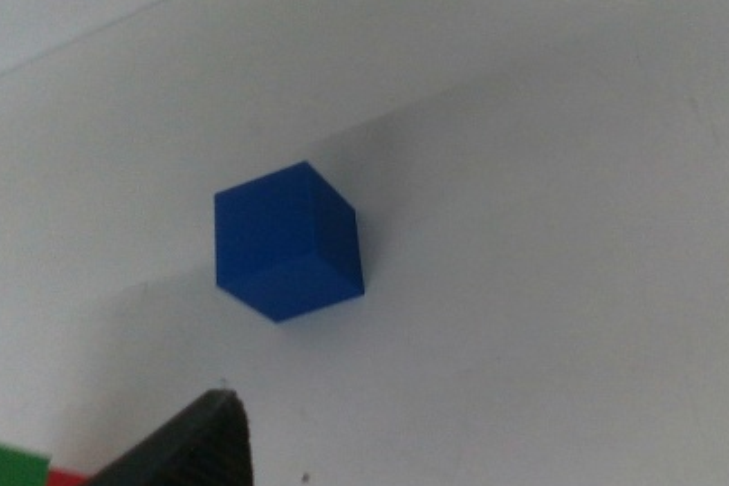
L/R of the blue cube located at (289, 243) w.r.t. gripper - left
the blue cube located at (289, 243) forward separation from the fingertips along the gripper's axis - 24.4 cm
